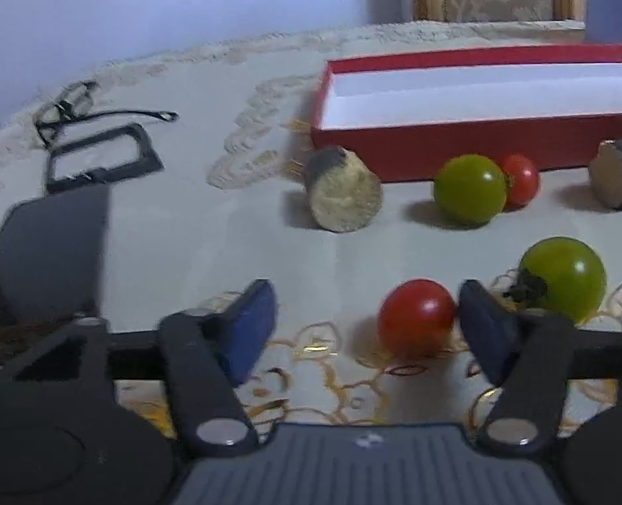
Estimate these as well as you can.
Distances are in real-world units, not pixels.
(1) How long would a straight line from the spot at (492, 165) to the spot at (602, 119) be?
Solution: approximately 8.8 cm
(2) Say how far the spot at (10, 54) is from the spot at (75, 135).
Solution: approximately 80.1 cm
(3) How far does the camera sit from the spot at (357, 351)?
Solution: approximately 17.3 cm
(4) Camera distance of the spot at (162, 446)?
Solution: approximately 6.2 cm
